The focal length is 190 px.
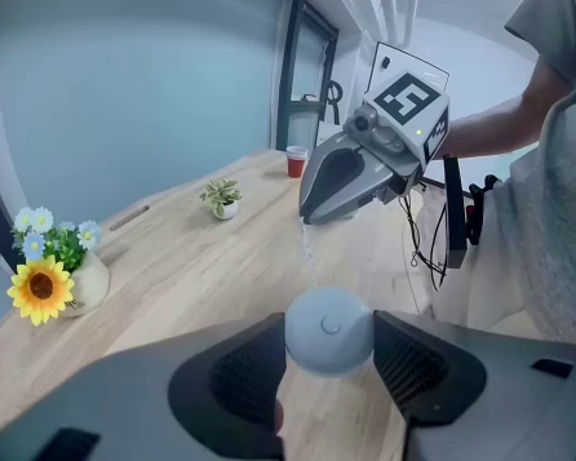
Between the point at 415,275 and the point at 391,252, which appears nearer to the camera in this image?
the point at 415,275

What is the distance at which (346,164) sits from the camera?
0.211 m

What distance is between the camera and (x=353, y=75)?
1.567 metres

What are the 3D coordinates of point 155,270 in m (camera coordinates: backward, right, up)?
(-0.347, -0.251, -0.076)

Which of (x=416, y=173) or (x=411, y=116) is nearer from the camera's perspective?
(x=411, y=116)

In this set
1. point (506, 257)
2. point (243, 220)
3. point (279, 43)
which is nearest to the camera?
point (506, 257)

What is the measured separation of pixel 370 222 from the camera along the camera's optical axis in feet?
1.582

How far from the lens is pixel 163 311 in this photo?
0.287 m

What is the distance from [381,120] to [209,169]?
1.098m

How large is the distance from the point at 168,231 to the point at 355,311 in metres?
0.458

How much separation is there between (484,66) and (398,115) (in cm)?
312.5

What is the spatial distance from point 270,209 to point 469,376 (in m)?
0.500

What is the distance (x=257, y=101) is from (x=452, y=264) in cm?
140.2

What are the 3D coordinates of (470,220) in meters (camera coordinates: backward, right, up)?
(-0.169, 0.217, 0.010)

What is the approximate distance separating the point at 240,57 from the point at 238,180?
0.841 m

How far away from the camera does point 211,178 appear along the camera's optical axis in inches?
25.31

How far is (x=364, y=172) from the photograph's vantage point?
185mm

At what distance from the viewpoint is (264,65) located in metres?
1.038

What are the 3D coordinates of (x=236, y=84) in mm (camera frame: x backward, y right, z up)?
(-965, -329, 824)

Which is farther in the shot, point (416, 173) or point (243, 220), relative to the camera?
point (243, 220)

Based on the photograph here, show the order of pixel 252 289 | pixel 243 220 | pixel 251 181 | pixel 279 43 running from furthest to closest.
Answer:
pixel 279 43 > pixel 251 181 > pixel 243 220 > pixel 252 289

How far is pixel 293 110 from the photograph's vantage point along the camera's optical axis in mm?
1513

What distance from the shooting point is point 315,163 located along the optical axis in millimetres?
209
